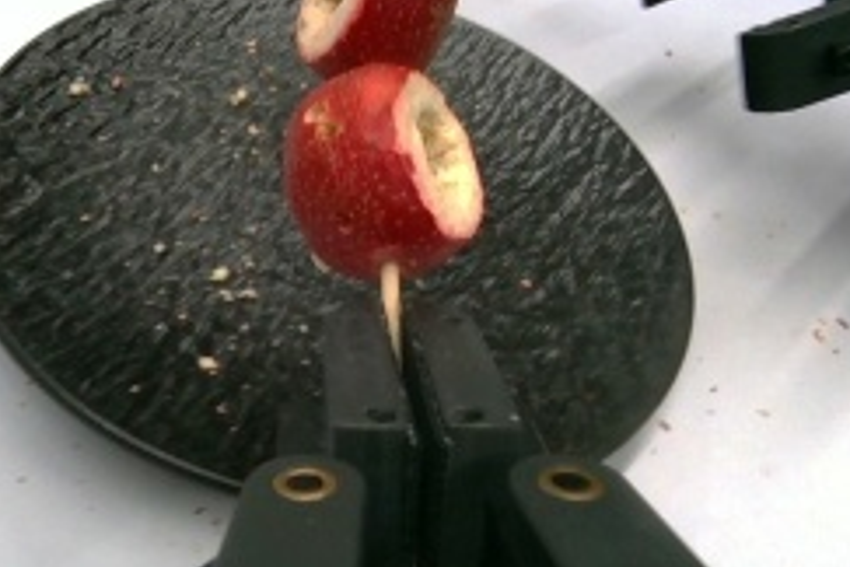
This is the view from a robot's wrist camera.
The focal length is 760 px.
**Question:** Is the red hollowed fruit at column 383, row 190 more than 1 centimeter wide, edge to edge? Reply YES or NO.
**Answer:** YES

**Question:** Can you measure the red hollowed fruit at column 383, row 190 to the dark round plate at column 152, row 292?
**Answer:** about 11 centimeters

